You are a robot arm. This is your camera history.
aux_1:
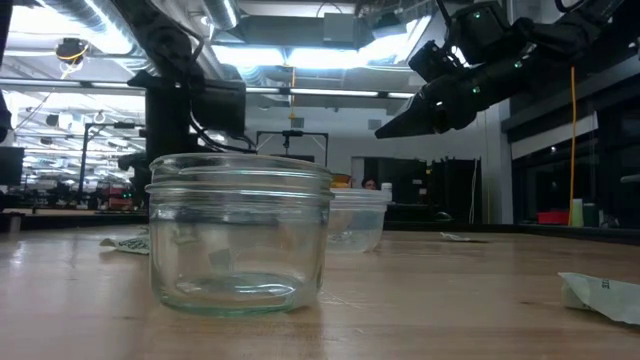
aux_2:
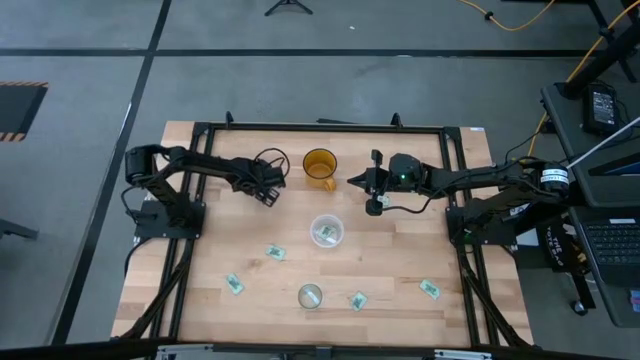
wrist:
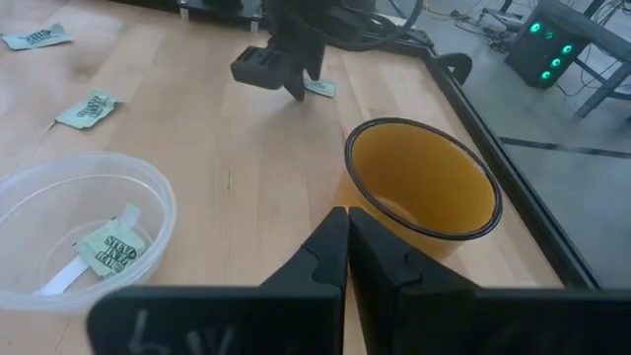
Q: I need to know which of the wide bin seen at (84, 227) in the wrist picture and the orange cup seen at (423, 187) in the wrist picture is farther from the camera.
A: The orange cup.
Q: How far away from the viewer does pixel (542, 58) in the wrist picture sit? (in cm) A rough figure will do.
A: 295 centimetres.
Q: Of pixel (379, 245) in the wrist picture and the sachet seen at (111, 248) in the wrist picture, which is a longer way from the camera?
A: The sachet seen at (111, 248) in the wrist picture.
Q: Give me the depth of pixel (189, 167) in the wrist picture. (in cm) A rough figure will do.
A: 30 centimetres.
